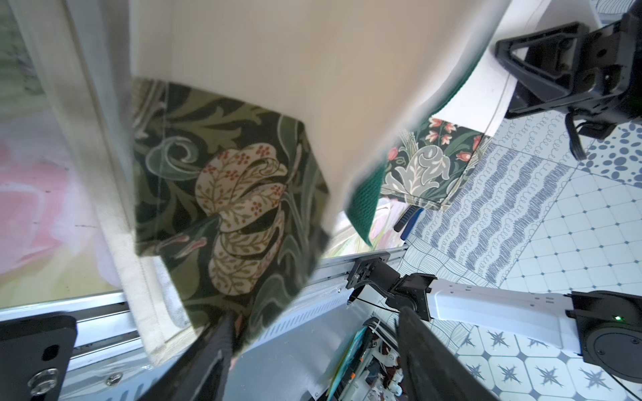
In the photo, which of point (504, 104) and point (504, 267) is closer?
point (504, 104)

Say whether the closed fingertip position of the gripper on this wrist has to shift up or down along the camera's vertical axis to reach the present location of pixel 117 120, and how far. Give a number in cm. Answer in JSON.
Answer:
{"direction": "up", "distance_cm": 8.7}

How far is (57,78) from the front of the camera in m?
0.10

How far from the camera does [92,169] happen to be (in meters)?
0.12

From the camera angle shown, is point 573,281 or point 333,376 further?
point 333,376

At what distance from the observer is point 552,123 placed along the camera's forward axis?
0.63 meters

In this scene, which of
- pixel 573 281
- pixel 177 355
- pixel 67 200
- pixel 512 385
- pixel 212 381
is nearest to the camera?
pixel 212 381

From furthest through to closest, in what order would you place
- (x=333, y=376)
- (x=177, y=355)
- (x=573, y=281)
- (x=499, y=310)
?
(x=333, y=376) > (x=573, y=281) > (x=499, y=310) > (x=177, y=355)

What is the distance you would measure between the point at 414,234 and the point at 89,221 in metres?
0.82

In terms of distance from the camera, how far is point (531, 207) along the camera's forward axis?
624 mm

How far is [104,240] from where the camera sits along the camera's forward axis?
0.455 ft

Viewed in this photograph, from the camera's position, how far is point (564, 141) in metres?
0.61

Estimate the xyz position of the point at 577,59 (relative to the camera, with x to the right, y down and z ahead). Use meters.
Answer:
(0.230, -0.112, 0.199)

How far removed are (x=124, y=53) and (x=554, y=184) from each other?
884mm

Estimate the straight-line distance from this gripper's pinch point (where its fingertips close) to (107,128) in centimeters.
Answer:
13.9

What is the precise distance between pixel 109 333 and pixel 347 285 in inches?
15.38

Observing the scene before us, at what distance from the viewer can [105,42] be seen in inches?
4.10

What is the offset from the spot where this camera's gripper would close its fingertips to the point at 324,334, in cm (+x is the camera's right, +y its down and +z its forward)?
(1.8, 25.7, 43.4)

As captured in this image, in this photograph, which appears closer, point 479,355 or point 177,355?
point 177,355

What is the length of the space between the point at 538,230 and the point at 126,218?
861 mm

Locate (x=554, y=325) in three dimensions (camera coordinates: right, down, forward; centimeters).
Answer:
(32.3, 16.7, 30.7)

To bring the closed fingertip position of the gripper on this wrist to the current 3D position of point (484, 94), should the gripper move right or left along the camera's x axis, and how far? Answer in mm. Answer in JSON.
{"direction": "right", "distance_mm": 172}

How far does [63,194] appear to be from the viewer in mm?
117

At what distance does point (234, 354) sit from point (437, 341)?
0.253ft

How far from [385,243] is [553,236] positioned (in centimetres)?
44.6

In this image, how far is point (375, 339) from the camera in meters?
0.86

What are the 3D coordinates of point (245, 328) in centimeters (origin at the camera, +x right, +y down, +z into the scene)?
(-3.0, 5.3, 9.5)
